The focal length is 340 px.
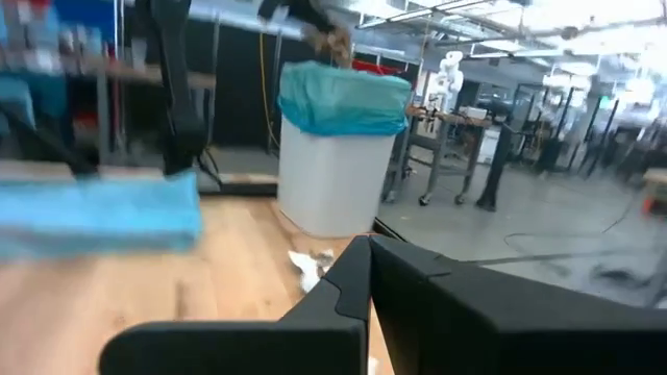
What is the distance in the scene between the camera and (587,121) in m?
4.763

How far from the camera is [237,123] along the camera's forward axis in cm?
479.1

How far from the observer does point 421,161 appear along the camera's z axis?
155.40 inches

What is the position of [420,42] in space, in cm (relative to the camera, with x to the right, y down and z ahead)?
(127.9, -220.1, 501.6)

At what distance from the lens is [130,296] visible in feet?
1.248

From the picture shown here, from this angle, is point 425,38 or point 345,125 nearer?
point 345,125

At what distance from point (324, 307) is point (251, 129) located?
5.071m

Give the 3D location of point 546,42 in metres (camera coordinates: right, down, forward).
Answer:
(2.965, -2.065, 4.679)

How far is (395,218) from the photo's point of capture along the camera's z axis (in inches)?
124.97

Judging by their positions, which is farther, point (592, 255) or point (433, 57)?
point (433, 57)

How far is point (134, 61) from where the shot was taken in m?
2.177

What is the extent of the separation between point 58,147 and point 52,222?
0.193 meters

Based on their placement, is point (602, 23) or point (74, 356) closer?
point (74, 356)

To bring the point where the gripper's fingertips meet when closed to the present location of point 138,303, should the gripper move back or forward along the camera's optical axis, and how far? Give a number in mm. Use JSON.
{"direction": "forward", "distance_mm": 262}

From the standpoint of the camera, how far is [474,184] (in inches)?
169.61

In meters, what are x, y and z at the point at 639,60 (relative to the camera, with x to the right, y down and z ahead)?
(3.947, -1.668, 4.338)

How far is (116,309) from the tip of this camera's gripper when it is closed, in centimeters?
36.3

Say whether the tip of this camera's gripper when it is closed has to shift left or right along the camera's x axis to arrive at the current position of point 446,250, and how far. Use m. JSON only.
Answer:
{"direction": "right", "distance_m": 0.857}

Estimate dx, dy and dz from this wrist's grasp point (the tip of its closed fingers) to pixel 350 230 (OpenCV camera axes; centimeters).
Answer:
(1.9, 5.9, 52.4)

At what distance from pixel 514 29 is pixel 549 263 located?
363.4 cm

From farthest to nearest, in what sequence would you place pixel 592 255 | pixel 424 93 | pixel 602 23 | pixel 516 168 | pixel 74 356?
1. pixel 516 168
2. pixel 602 23
3. pixel 424 93
4. pixel 592 255
5. pixel 74 356

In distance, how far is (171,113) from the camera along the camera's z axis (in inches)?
25.14

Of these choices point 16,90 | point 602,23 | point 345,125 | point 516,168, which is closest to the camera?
point 345,125

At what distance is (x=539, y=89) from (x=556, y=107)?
36.6 cm

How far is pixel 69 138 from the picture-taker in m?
2.302

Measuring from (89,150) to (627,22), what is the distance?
6209mm

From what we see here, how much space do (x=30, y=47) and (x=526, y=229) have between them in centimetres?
418.3
